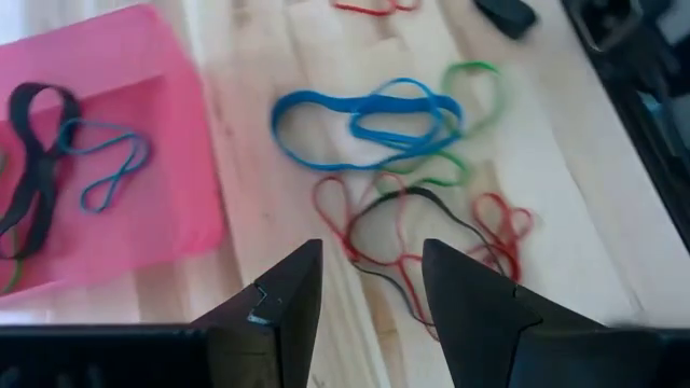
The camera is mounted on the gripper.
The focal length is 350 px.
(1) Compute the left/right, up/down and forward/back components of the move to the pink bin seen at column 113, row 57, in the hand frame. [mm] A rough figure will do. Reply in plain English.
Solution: To get to the pink bin seen at column 113, row 57: 203 mm left, 66 mm up and 209 mm forward.
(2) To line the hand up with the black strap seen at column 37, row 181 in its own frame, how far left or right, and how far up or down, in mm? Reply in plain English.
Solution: In the gripper's frame, pointing the fingers straight at the black strap seen at column 37, row 181 calls for a shift of 276 mm left and 33 mm down.
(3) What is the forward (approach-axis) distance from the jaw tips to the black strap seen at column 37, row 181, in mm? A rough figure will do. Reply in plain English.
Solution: Something like 184 mm.
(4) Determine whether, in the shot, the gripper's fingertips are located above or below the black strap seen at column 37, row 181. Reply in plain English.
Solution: The gripper's fingertips appear below the black strap seen at column 37, row 181 in the shot.
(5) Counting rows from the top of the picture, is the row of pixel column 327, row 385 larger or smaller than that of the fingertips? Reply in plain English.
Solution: The row number is larger for pixel column 327, row 385.
